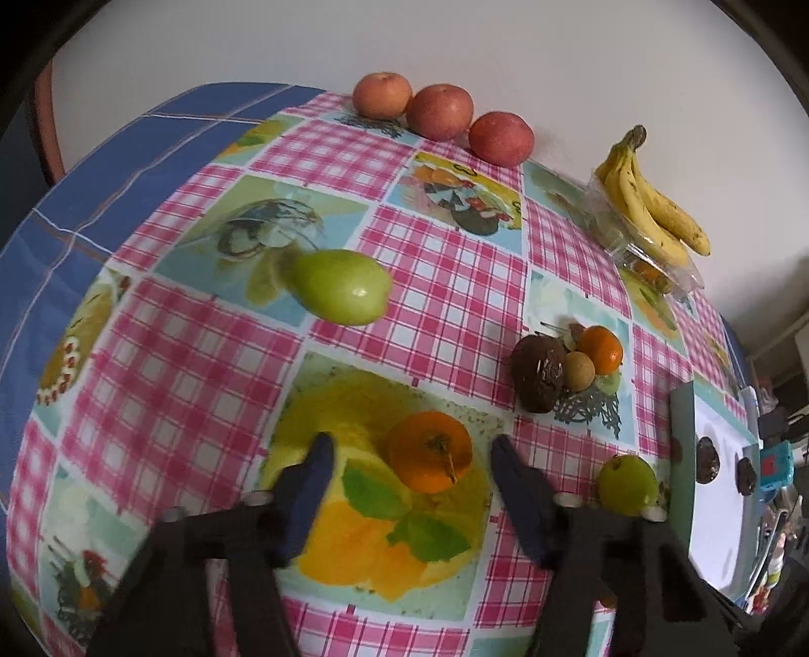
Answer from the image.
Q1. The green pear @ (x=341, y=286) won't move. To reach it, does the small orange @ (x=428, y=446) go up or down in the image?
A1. up

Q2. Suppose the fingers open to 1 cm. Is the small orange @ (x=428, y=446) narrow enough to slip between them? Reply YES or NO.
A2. NO

